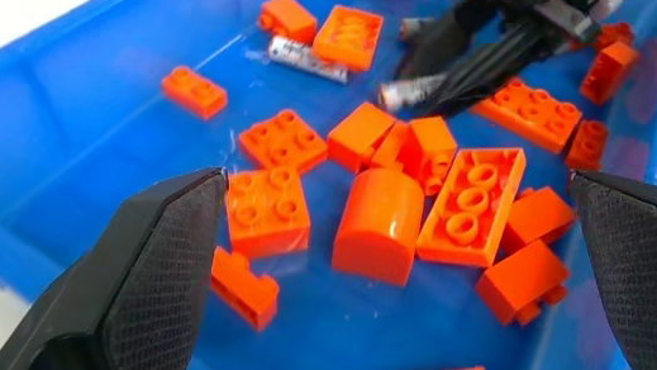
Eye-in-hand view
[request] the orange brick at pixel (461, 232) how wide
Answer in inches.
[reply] 1.1 in
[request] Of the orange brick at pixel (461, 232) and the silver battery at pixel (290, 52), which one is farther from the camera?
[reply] The silver battery
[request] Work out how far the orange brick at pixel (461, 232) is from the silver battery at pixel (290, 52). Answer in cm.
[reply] 13.6 cm
